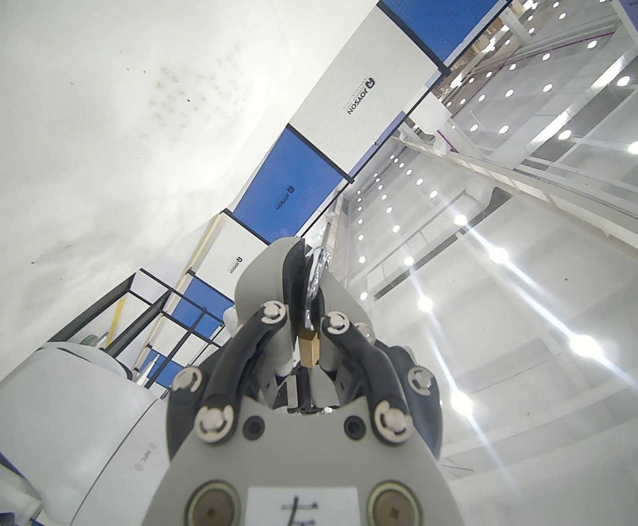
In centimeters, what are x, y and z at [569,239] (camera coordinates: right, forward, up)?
(727.0, 619.7, 66.5)

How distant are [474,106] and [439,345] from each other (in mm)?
10807

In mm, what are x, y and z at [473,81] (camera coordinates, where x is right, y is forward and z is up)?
(7915, 10872, 8810)

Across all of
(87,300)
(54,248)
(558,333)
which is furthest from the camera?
(558,333)

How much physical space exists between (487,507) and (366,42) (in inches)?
368.52

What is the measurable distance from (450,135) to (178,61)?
12.489 meters

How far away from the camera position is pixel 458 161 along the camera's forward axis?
31.326ft

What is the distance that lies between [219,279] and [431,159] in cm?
1157.0

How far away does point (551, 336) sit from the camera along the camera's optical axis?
19.081 feet

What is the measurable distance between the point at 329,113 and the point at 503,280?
7.836 m

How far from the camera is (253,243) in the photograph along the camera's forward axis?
3840 millimetres

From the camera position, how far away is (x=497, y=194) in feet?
28.331

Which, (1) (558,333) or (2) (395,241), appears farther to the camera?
(2) (395,241)

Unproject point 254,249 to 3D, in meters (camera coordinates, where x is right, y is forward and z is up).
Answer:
(-0.921, 3.897, 0.217)

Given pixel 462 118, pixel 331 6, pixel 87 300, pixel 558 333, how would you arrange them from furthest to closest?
pixel 462 118 → pixel 558 333 → pixel 87 300 → pixel 331 6

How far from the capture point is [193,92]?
0.561ft

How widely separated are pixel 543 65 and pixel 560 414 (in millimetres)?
12400

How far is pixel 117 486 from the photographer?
305 mm

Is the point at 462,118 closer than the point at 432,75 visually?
No

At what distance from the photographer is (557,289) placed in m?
6.058

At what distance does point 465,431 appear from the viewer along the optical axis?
6.327 meters

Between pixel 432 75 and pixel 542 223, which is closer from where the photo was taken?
pixel 432 75

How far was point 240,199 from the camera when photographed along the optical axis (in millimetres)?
3425
